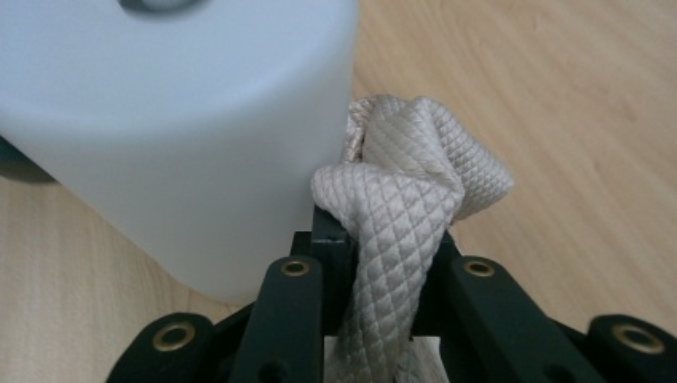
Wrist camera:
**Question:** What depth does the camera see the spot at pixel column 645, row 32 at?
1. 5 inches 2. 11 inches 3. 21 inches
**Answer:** 2.

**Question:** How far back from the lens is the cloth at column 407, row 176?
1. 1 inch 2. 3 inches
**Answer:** 2.

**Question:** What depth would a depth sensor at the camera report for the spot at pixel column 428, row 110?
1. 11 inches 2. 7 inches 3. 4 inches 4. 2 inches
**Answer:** 3.

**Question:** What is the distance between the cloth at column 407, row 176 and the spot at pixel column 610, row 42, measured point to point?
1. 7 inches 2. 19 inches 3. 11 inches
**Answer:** 3.

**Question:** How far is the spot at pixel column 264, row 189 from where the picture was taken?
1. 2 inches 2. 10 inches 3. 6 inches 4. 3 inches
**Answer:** 4.

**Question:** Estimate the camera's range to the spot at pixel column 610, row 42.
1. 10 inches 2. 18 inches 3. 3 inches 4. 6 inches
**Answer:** 1.

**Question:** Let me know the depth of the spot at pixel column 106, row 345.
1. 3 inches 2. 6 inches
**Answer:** 2.

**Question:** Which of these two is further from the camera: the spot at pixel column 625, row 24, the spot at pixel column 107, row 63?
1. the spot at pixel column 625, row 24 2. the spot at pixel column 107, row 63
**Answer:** 1.

